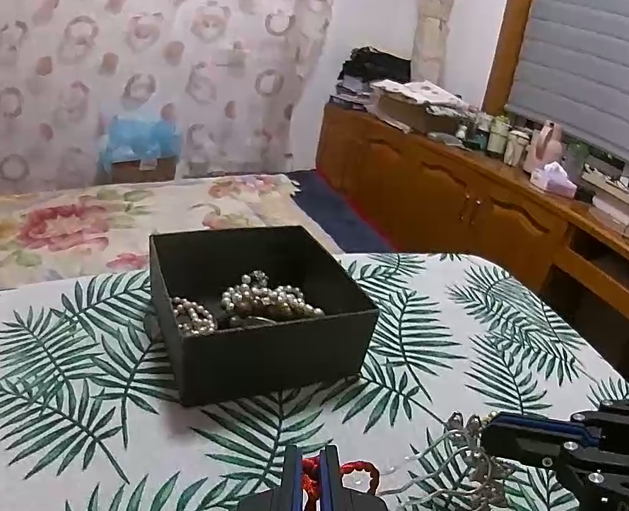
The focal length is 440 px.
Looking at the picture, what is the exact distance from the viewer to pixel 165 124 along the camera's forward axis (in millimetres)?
1990

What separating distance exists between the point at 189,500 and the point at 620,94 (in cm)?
197.9

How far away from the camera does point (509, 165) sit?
5.598 ft

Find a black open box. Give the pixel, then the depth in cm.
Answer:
(266, 309), 32.9 cm

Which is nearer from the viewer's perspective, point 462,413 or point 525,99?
point 462,413

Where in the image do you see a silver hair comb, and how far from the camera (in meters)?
[453,477], 0.231 meters

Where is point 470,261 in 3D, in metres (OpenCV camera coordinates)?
(0.195, 0.002, 0.524)

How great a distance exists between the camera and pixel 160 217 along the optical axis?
118.6 centimetres

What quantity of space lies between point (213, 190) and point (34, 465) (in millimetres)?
1269

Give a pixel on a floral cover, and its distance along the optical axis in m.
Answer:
(64, 222), 1.072 m

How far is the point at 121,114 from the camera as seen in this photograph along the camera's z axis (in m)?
1.885

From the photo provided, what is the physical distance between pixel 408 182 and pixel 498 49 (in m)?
0.851

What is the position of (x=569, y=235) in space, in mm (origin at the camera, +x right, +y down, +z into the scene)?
(815, -105, 1233)

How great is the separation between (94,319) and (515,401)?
0.337m

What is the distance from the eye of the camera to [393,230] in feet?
6.464

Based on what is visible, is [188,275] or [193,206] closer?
[188,275]

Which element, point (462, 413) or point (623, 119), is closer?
point (462, 413)

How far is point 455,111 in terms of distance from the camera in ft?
5.841

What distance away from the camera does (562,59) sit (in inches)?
63.22

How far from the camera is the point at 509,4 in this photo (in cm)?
170.0
